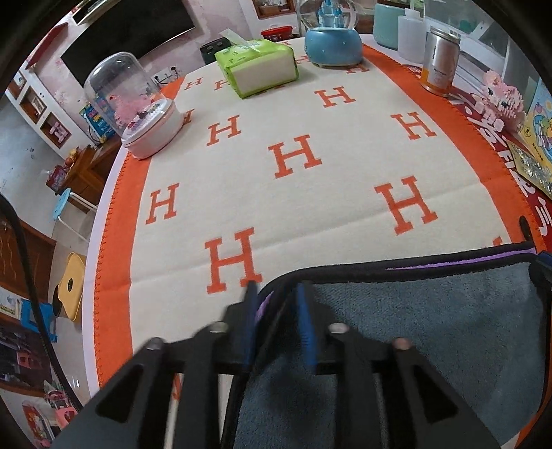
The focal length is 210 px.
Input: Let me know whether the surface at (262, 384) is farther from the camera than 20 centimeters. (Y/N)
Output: N
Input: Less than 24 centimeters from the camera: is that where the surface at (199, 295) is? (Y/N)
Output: Y
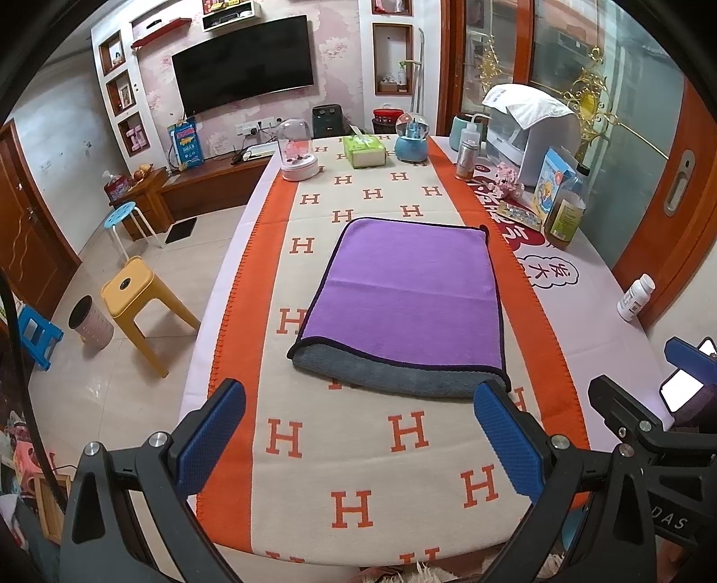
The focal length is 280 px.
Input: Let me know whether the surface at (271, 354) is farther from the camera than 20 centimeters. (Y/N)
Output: Y
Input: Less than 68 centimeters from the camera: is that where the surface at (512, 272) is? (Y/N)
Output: Y
